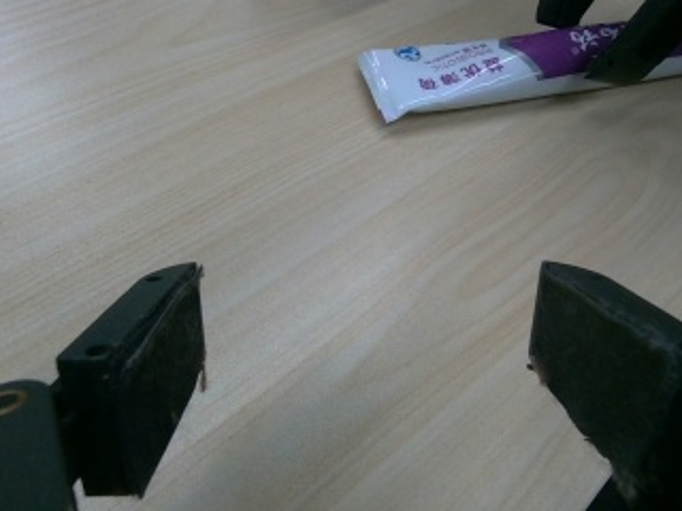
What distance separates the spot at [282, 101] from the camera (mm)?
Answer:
206 mm
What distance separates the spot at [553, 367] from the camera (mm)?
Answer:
93 mm
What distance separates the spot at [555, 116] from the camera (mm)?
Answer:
224 mm
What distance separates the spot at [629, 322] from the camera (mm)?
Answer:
73 mm
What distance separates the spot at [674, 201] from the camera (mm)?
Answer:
202 mm
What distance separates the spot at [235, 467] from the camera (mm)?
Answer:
123 mm
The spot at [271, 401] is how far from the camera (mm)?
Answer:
134 mm
